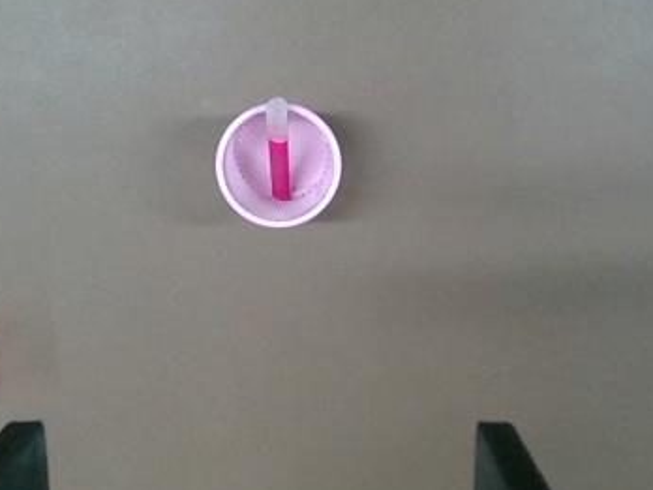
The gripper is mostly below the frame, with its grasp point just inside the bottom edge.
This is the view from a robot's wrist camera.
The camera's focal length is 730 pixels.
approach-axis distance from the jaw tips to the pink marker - 35.3 cm
